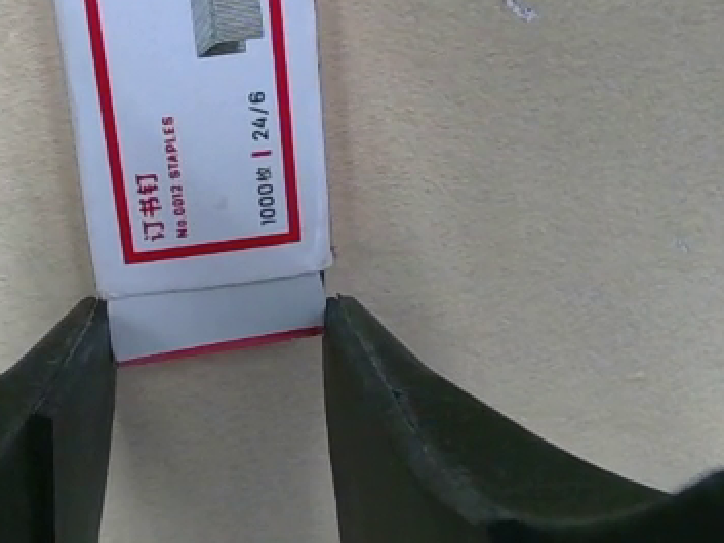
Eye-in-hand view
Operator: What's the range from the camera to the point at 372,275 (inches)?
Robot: It's 6.3 in away.
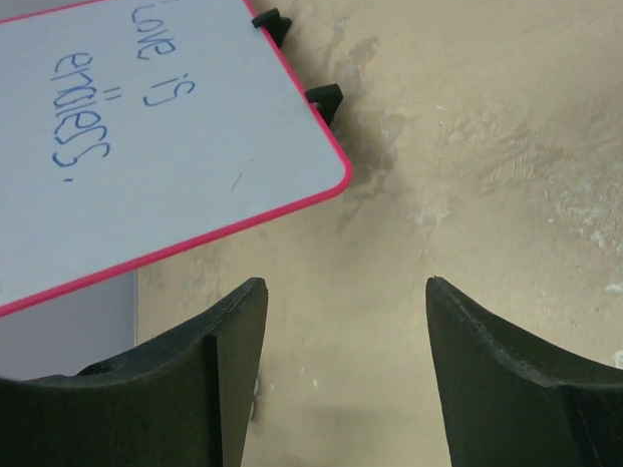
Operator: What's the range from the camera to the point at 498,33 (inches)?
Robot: It's 11.1 in away.
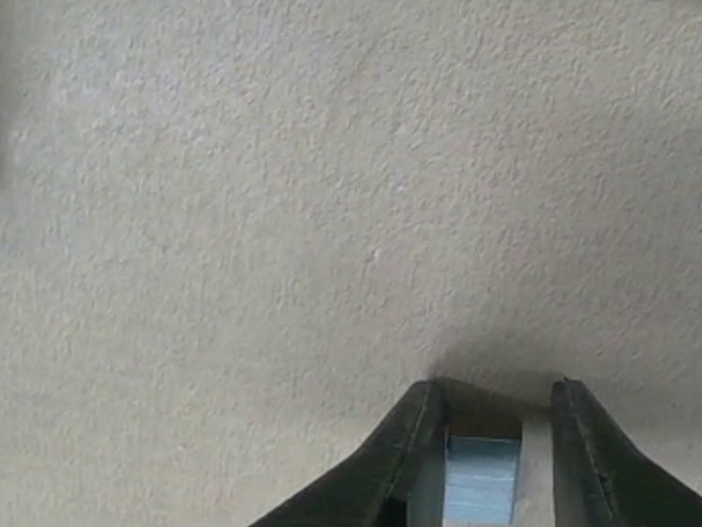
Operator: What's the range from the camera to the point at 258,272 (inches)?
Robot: It's 5.8 in away.
